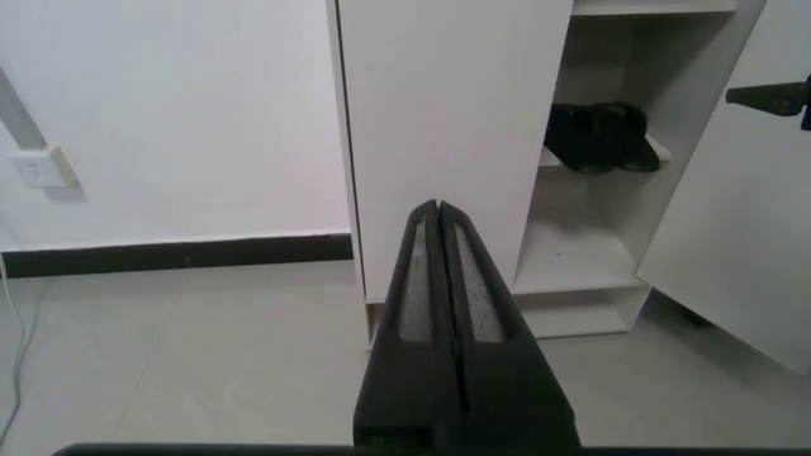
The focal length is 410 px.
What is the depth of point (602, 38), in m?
0.63
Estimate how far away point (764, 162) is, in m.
0.45
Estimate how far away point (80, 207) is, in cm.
72.8
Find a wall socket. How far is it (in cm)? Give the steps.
Location: (43, 166)
Edges: (40, 151), (46, 186)
Size in pixels = sqrt((46 - 40)^2 + (186 - 151)^2) = 36 px
Real size: about 6.0 cm
Distance from the camera = focal length * real size / size in pixels = 410 * 6.0 / 36 = 68.3 cm
